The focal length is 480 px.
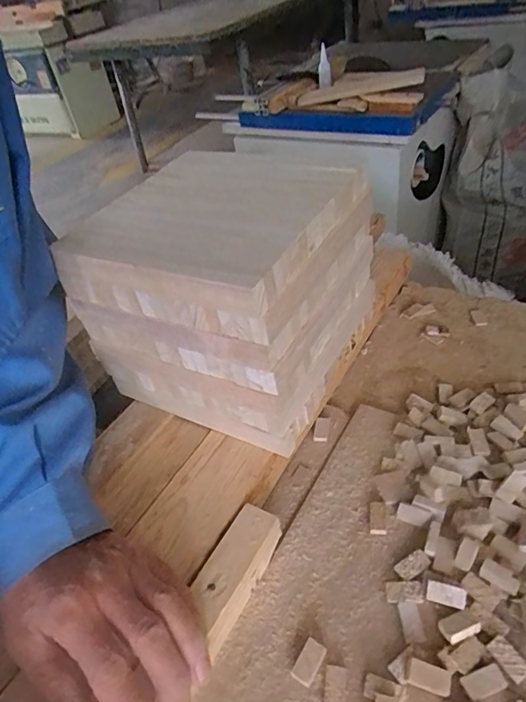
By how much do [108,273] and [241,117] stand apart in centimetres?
99.1

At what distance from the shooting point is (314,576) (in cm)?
37.9

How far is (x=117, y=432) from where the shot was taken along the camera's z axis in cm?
47.5

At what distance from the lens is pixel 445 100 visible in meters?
1.21

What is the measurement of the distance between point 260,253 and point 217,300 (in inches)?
1.76

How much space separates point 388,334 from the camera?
0.58 metres

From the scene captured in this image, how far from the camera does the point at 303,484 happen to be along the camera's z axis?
1.454ft

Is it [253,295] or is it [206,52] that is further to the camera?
[206,52]

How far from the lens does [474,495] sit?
0.41 metres

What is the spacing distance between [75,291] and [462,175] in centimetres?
131.6

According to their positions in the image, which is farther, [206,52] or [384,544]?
[206,52]

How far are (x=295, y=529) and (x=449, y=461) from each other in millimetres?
146

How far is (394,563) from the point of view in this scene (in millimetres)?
377

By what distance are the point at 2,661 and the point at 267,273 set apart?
1.072 feet

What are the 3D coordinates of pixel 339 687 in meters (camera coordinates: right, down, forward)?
(0.051, 0.225, 0.322)

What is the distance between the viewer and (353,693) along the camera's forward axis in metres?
0.32

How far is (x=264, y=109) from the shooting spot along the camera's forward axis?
1.18 meters

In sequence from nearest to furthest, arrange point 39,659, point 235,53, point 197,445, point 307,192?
point 39,659, point 307,192, point 197,445, point 235,53

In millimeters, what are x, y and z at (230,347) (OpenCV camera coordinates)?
(-24, -2, 366)

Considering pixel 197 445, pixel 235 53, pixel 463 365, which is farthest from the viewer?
pixel 235 53

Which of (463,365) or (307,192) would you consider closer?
(307,192)

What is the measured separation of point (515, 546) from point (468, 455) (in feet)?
0.26

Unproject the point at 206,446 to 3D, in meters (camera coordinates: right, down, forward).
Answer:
(-0.053, 0.089, 0.451)
